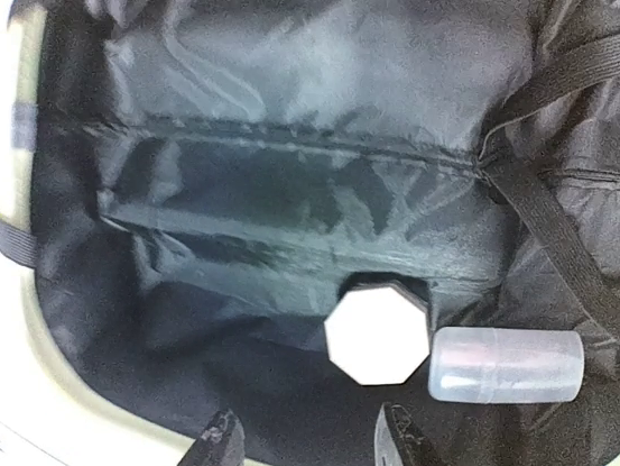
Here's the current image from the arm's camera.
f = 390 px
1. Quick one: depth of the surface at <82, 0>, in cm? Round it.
~21 centimetres
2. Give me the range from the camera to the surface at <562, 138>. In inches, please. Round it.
~7 inches
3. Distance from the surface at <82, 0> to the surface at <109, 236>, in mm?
~181 millimetres
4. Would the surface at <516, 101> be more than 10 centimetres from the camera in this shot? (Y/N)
Y
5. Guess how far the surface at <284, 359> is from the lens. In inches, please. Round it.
~10 inches
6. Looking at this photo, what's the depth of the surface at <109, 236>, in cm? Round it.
~28 centimetres
